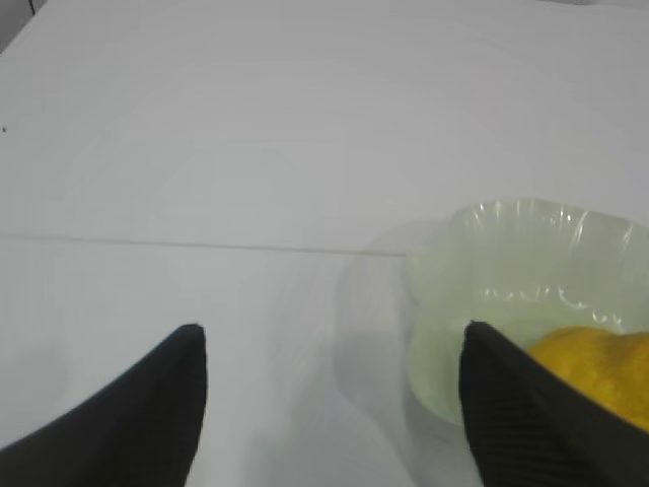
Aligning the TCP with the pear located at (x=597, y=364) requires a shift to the right.
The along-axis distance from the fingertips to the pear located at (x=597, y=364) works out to 4 in.
